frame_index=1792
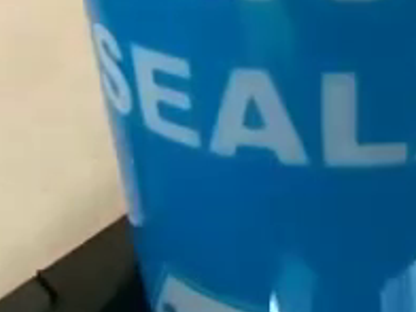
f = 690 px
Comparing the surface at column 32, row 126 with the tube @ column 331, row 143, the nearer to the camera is the tube @ column 331, row 143.
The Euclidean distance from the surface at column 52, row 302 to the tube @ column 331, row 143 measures 3.5cm.
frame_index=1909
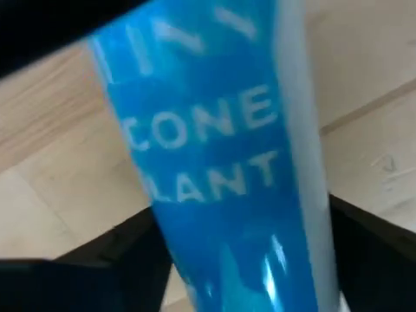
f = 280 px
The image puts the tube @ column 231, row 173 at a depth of 5.8cm.
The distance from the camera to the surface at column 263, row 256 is 6.4cm.
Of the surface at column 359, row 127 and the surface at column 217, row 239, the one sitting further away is the surface at column 359, row 127.
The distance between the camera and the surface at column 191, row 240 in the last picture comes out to 6.6cm.
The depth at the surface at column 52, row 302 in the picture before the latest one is 7.2cm.
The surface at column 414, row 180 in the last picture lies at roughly 9.0cm from the camera.
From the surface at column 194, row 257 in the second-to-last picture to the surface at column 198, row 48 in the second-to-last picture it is 2.1cm.
